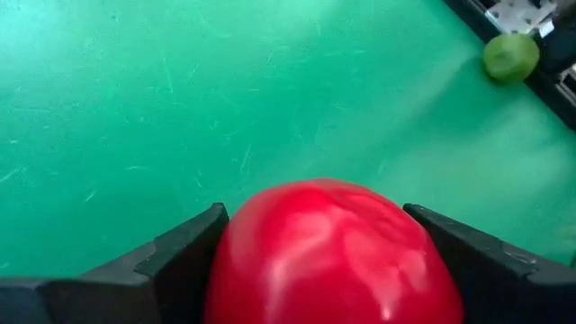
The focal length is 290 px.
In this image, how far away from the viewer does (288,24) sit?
254mm

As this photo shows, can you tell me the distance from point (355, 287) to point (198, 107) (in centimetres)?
16.1

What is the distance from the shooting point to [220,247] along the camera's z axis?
8.4cm

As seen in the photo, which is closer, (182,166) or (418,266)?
(418,266)

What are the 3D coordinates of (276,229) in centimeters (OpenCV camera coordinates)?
(-0.3, 1.6, 7.3)

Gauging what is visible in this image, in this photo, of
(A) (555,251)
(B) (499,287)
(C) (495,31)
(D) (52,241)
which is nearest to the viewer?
(B) (499,287)

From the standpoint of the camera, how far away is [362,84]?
9.96 inches

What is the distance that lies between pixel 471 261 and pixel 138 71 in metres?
0.203

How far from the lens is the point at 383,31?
0.297 meters

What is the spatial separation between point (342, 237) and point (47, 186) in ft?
0.504

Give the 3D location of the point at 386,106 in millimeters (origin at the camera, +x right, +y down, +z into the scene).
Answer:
(83, -50, 252)

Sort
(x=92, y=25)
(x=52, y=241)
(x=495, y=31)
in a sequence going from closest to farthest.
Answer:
(x=52, y=241)
(x=92, y=25)
(x=495, y=31)

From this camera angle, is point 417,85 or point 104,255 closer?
point 104,255

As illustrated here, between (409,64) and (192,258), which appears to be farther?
(409,64)

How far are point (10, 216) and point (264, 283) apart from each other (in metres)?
0.143

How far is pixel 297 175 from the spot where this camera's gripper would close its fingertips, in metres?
0.085

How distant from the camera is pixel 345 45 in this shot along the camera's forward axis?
10.55 inches

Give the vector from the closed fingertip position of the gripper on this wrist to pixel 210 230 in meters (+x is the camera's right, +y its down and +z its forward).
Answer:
(-0.034, 0.001, -0.024)

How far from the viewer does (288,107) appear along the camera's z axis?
0.216 meters

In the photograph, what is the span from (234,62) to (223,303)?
0.184 m

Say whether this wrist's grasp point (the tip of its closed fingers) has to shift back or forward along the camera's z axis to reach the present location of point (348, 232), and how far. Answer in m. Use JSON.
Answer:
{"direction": "back", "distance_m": 0.038}

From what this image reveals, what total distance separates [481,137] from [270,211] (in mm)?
279

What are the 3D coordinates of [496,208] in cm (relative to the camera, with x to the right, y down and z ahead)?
(17.5, 3.7, 24.6)

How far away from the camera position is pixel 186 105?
0.189 metres

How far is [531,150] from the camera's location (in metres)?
0.298

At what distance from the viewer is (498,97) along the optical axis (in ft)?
1.036

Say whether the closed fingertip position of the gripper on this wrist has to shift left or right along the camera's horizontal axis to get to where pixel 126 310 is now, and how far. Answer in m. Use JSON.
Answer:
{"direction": "left", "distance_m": 0.038}
